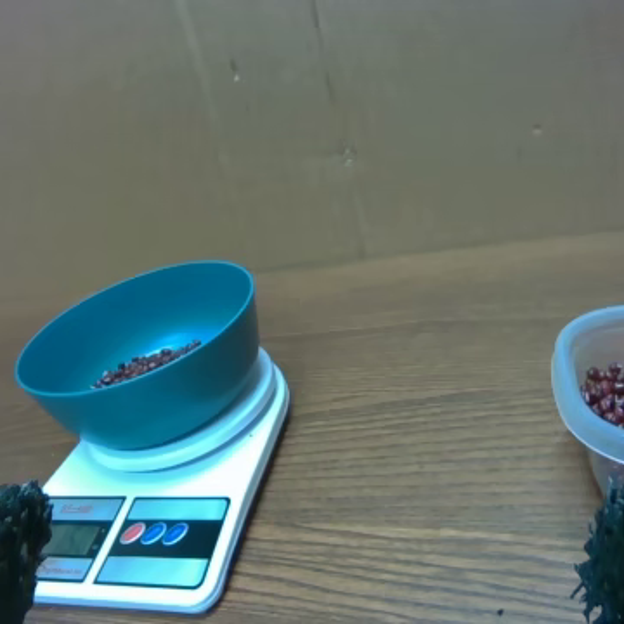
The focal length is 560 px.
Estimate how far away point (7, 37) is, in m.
0.626
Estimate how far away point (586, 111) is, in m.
0.523
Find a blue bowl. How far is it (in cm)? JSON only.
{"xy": [184, 304], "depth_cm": 46.6}
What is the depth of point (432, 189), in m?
0.595
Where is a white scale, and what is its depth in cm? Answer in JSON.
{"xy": [149, 505], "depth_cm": 34.2}
